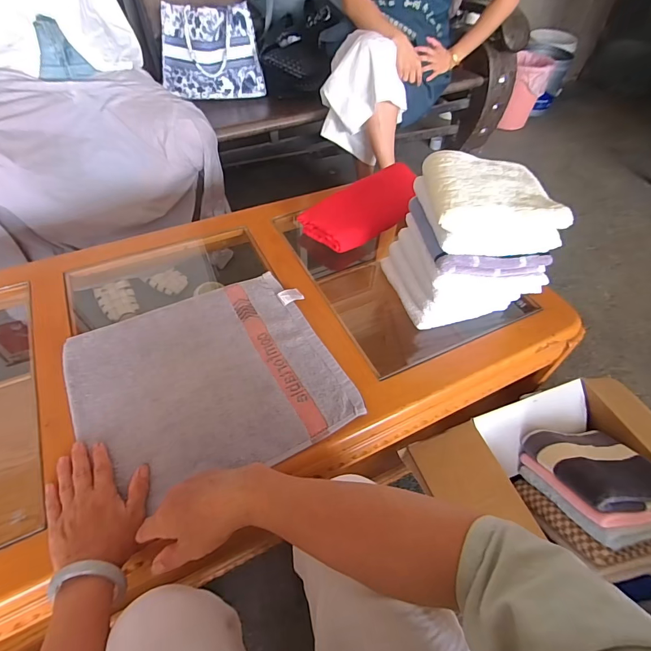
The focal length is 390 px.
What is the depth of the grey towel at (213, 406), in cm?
58.2
